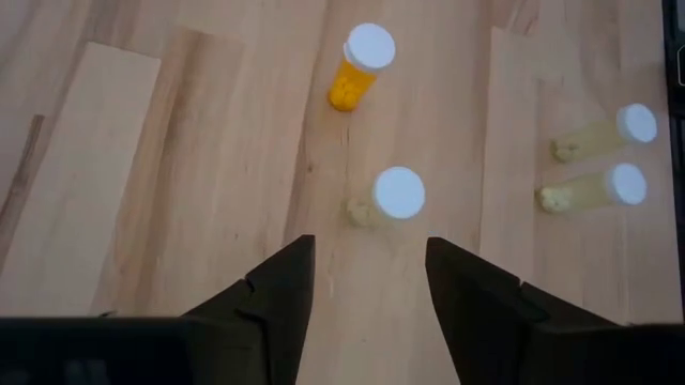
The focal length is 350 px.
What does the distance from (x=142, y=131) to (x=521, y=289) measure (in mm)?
211

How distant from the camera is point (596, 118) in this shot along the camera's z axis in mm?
302

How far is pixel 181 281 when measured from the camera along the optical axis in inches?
7.60

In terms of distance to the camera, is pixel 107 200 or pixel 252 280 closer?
pixel 252 280

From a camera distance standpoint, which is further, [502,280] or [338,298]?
[338,298]

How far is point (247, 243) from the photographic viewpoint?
8.12 inches

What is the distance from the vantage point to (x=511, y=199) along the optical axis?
0.862 feet

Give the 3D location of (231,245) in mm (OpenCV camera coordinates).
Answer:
(-67, 29, 204)

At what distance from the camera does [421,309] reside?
22.8 centimetres

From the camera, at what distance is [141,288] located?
0.187 m

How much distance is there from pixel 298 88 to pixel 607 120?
0.703ft

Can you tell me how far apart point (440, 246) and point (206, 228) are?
15.0 cm

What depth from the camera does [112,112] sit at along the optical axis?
0.199 m

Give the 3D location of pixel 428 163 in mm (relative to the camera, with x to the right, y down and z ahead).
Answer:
(60, -24, 249)

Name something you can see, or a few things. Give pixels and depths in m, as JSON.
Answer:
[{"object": "orange bottle", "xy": [362, 65], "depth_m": 0.182}, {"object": "small pale bottle", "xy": [395, 197], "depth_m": 0.170}]

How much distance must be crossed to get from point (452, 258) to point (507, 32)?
0.916ft

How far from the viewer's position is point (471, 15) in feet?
0.934

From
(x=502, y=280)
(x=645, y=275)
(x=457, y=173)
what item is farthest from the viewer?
(x=645, y=275)
